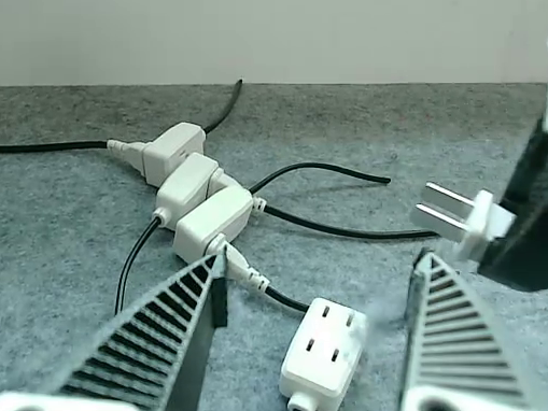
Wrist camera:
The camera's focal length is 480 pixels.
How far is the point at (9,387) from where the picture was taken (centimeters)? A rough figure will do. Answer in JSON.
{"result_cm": 21}
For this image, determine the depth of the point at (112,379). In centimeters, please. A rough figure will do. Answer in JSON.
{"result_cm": 8}
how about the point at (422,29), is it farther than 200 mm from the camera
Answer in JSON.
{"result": true}
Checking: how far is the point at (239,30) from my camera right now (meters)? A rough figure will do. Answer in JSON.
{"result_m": 0.44}
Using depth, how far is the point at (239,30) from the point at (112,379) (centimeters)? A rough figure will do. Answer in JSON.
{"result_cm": 40}
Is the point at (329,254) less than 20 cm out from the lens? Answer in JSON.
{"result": false}
